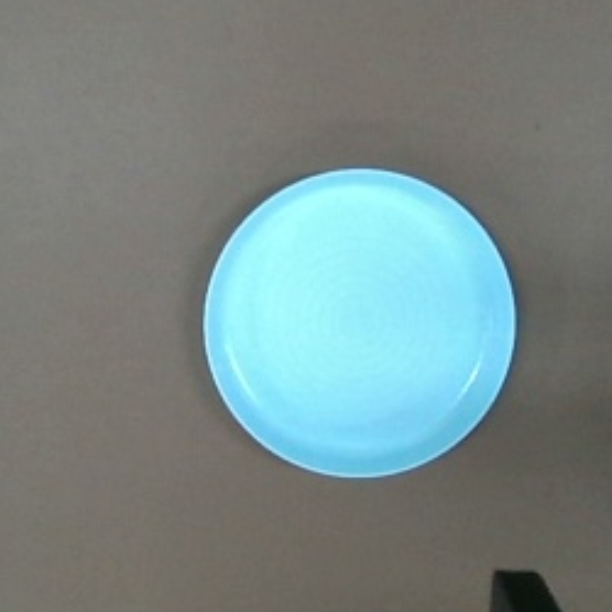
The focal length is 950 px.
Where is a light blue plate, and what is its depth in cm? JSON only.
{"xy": [363, 314], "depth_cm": 58.1}
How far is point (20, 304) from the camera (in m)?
0.585
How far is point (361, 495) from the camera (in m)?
0.595
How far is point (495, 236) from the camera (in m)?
0.582
